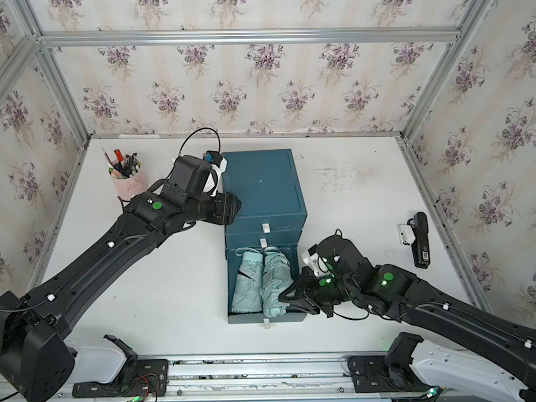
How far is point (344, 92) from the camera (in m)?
1.16
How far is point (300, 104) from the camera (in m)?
1.19
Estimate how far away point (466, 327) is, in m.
0.48
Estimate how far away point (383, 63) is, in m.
1.07
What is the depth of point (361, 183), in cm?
110.8
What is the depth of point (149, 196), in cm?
56.2
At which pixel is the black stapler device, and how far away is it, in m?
(421, 248), 0.914 m
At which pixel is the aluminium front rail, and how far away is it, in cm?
(308, 378), 76.3 cm
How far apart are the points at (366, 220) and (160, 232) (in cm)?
69.3
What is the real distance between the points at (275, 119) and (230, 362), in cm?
79.0
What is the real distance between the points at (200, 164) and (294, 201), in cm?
28.9
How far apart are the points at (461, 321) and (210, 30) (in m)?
0.88
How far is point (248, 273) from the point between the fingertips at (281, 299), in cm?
12.9
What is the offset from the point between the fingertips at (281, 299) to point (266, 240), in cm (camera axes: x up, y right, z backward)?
11.6, -2.8, -7.5
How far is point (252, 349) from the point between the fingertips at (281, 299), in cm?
14.3
